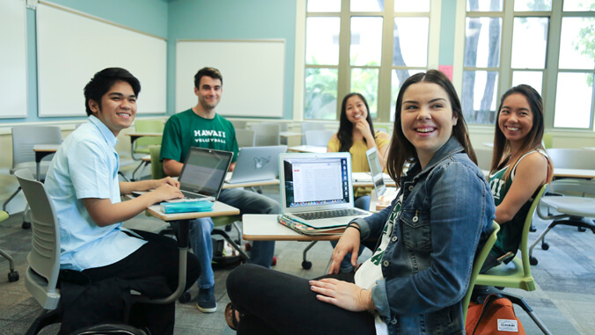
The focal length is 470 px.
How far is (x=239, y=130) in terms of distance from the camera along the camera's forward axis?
17.6 feet

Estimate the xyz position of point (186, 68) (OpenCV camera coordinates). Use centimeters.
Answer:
(-194, -173, 813)

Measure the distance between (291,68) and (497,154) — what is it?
5.84 m

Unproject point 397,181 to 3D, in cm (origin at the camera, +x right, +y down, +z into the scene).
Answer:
(37, 5, 175)

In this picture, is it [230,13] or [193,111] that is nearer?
[193,111]

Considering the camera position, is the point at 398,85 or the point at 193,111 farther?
the point at 398,85

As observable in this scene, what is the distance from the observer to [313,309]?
4.29 feet

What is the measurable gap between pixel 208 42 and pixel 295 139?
230cm

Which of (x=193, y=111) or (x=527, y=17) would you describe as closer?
(x=193, y=111)

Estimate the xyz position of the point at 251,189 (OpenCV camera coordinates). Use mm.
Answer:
(-489, 233, 4941)

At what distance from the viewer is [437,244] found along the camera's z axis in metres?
1.20

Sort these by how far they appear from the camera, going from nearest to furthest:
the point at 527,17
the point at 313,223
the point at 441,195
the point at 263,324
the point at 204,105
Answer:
the point at 441,195 < the point at 263,324 < the point at 313,223 < the point at 204,105 < the point at 527,17

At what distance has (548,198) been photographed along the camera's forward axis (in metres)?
3.98

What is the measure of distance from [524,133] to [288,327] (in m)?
1.52

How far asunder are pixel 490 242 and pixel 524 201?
830 millimetres

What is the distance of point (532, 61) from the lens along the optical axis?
24.4 feet

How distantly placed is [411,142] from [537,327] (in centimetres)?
170

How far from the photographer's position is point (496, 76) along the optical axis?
756 cm

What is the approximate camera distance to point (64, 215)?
1768 millimetres

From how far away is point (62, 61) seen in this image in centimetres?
557

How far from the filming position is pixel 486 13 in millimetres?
7426

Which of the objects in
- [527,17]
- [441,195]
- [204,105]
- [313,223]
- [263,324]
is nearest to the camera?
[441,195]

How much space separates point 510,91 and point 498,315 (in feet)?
3.55
